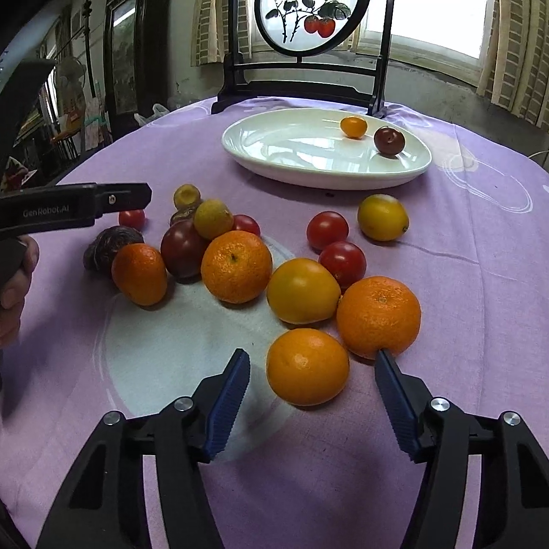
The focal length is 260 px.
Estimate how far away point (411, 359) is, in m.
0.141
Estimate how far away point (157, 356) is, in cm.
13.3
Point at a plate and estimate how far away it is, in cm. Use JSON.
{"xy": [301, 147], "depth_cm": 30.2}
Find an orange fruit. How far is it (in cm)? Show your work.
Pixel: (308, 365)
Endpoints: (266, 367), (349, 367)
Apparent span = 349 − 266 = 83 px
Real span ≈ 3.7 cm
Depth = focal length × real span / apparent span = 260 × 3.7 / 83 = 11.6 cm
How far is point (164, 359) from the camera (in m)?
0.133
